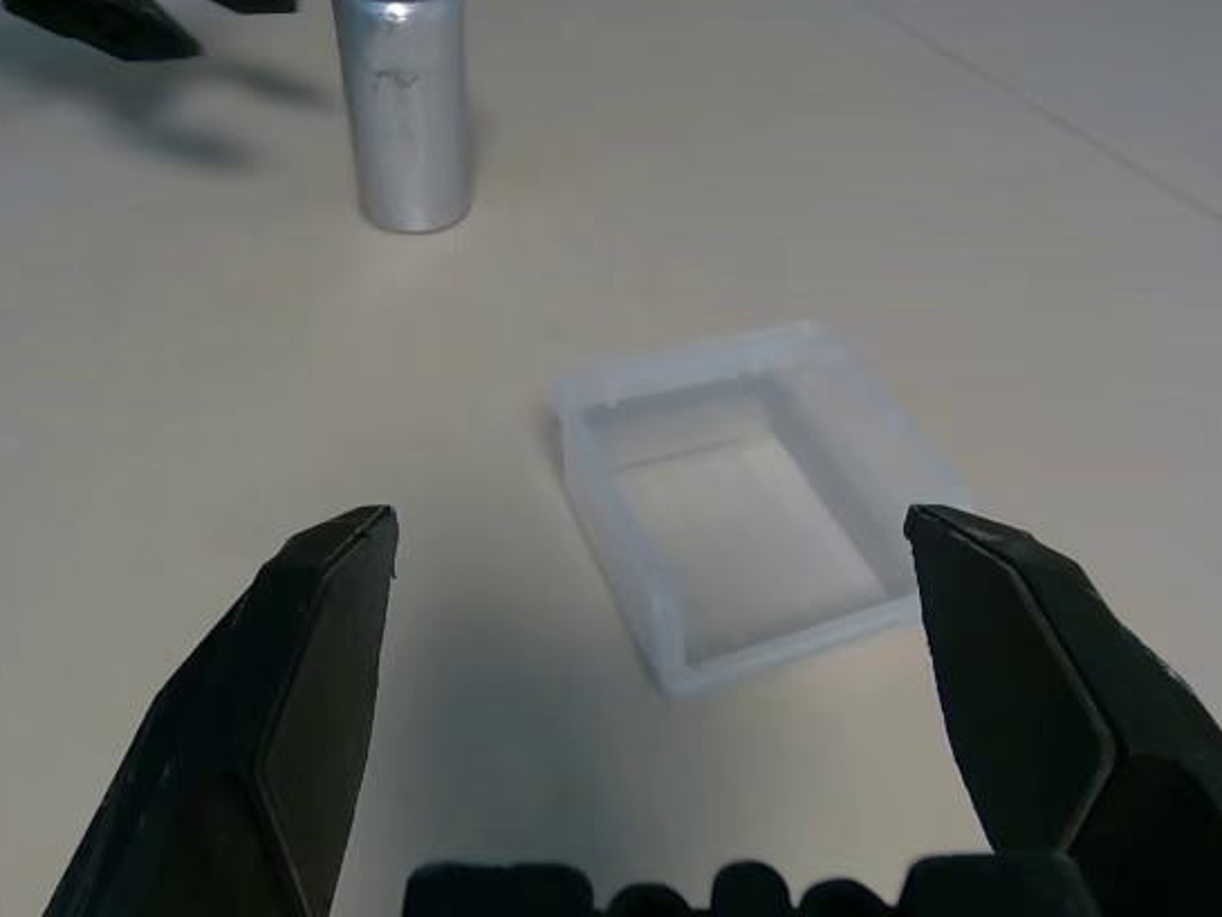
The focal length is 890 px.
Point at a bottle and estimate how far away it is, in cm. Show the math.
Pixel: (404, 99)
Endpoints: (347, 94), (467, 83)
Size in the image = √((467 − 347)² + (94 − 83)²) = 121 px
Physical size ≈ 5.1 cm
Distance from the camera = focal length × physical size / size in the image = 890 × 5.1 / 121 = 37.5 cm
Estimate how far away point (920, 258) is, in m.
0.41
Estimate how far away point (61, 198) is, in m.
0.41
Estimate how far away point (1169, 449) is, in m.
0.33
